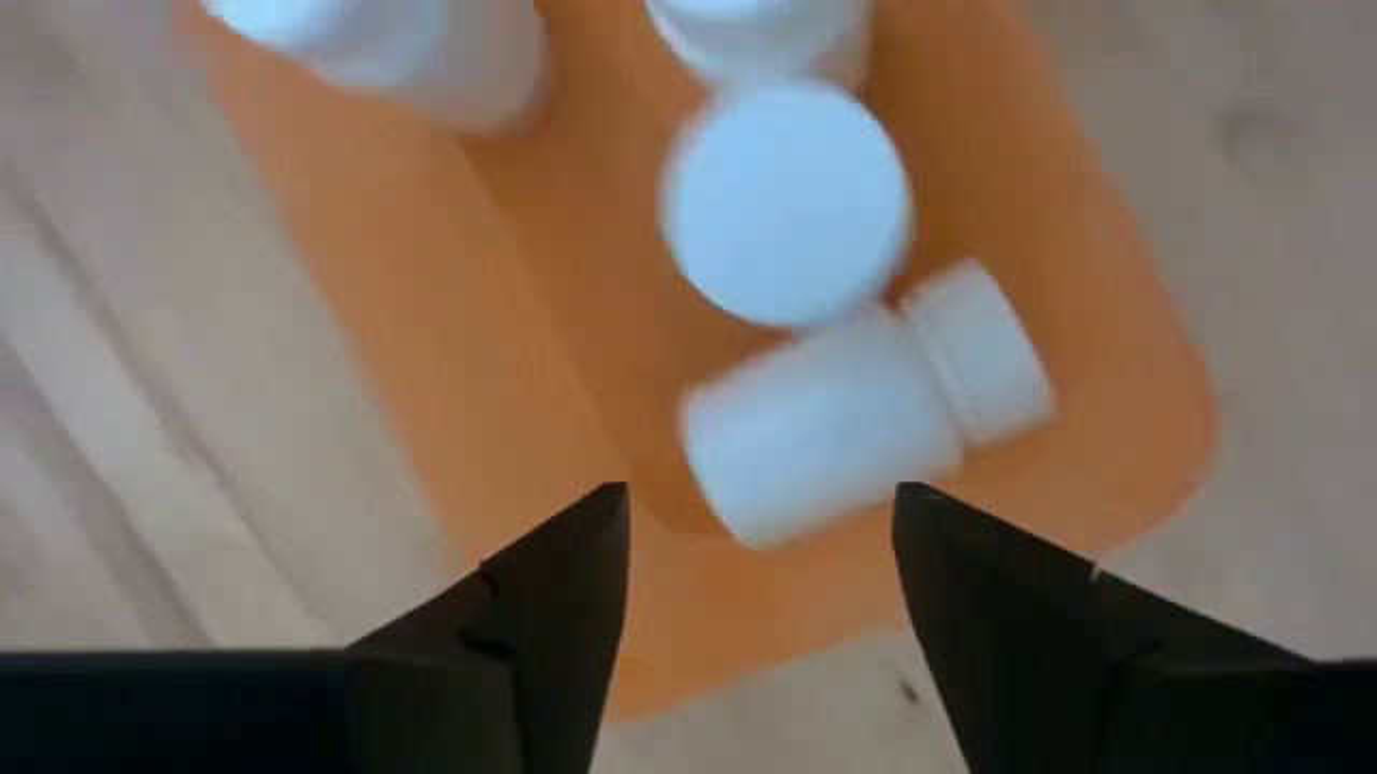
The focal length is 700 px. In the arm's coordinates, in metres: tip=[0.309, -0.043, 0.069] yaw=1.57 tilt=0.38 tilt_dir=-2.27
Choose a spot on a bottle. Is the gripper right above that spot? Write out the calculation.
Bottle: at (446, 54)
Going straight down, the gripper lands at: (796, 457)
Gap right in the image: about -0.064 m
Gap up in the image: about 0.080 m
Image right, in the arm's axes = (cos(yaw), sin(yaw)) = (cos(1.57), sin(1.57)) = (0.001, 1.000)
Image up, in the arm's axes = (-sin(yaw), cos(yaw)) = (-1.000, 0.001)
Move = gap right * image right + gap up * image up = -0.064 * (0.001, 1.000) + 0.080 * (-1.000, 0.001) = (-0.080, -0.064) m
Target = tip + move = (0.309, -0.043) + (-0.080, -0.064) = (0.229, -0.107) m
Distance to move = sqrt((-0.080)^2 + (-0.064)^2) = 0.102 m
Lined up (within 0.02 m)? 0.102 >= 0.02, so no
